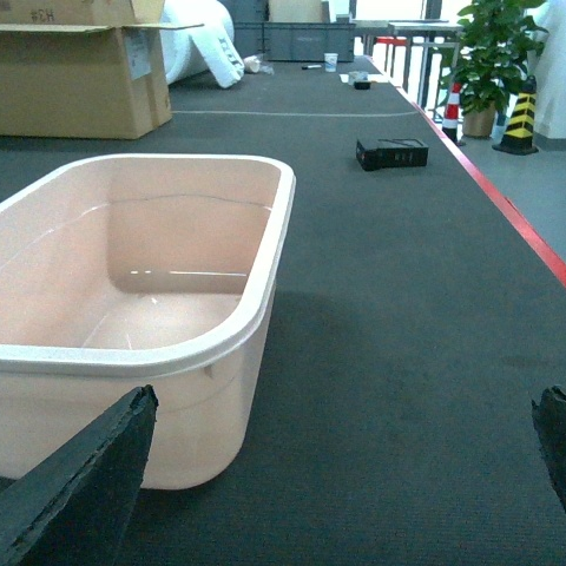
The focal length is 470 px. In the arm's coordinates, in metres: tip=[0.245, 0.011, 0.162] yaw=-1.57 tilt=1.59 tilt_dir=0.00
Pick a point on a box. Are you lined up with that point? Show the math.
Box: at (104, 341)
Where the gripper would land if lowered vertically: below the picture
Error right in the picture: about -0.204 m
Error up in the picture: about 0.307 m
Picture right, in the arm's axes = (cos(yaw), sin(yaw)) = (cos(-1.57), sin(-1.57)) = (0.001, -1.000)
Picture up, in the arm's axes = (-sin(yaw), cos(yaw)) = (1.000, 0.001)
Move = error right * picture right + error up * picture up = -0.204 * (0.001, -1.000) + 0.307 * (1.000, 0.001) = (0.307, 0.204) m
Goal = tip + move = (0.245, 0.011) + (0.307, 0.204) = (0.552, 0.215) m
Distance to move = sqrt(0.307^2 + 0.204^2) = 0.369 m
Lined up (within 0.02 m)? 0.369 >= 0.02, so no
